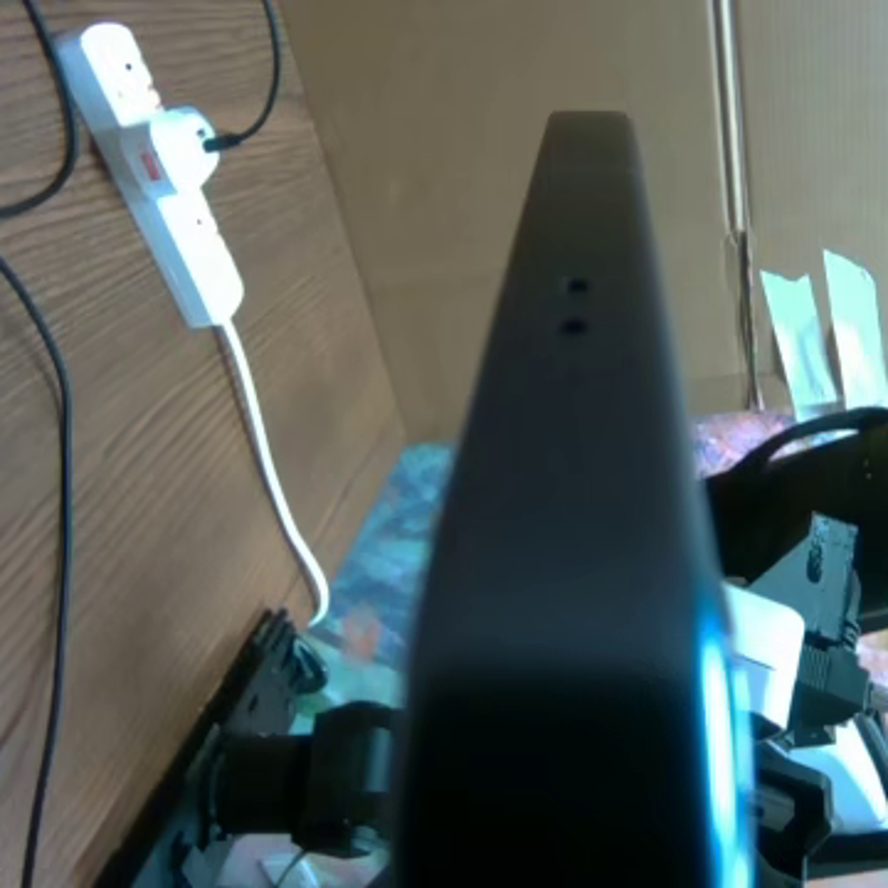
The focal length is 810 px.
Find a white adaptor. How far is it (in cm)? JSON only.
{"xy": [149, 136], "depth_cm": 51.3}
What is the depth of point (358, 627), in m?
1.220
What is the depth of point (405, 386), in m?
1.012
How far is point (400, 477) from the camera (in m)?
1.085
